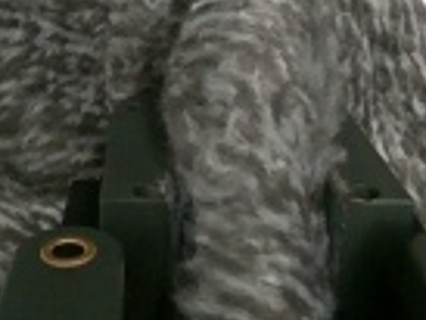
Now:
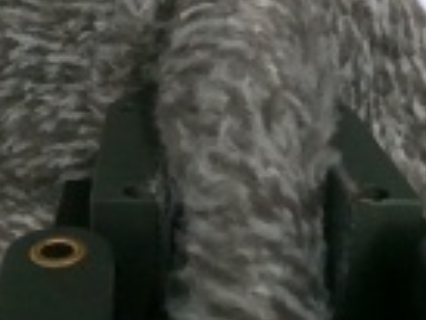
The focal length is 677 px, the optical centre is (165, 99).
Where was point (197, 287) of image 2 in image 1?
moved
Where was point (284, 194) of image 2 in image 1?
moved
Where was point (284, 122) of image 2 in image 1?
moved
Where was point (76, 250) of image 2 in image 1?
on the gripper
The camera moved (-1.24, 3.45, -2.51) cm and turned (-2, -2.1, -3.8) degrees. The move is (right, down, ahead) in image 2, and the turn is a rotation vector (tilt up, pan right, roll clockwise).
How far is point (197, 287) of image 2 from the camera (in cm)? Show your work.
Match in image 1: it moved, so can't triangulate
Depth by eye ≈ 7.2 cm
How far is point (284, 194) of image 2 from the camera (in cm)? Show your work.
Match in image 1: it moved, so can't triangulate
Depth by eye ≈ 7.4 cm
